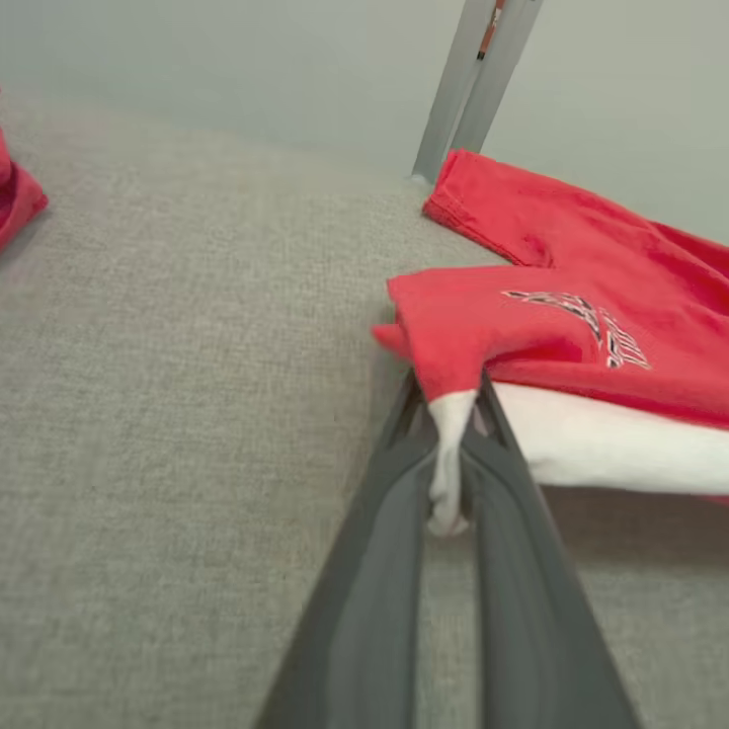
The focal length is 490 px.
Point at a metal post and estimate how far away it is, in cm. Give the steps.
Pixel: (477, 80)
Opposite edges: (441, 73), (501, 98)
Span in the image = sqrt((501 - 441)**2 + (98 - 73)**2) = 65 px
Actual span ~ 7.6 cm
Depth = focal length * actual span / span in the image = 490 * 7.6 / 65 = 57.3 cm
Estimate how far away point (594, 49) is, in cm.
55.3
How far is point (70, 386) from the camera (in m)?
0.14
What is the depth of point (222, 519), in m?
0.13
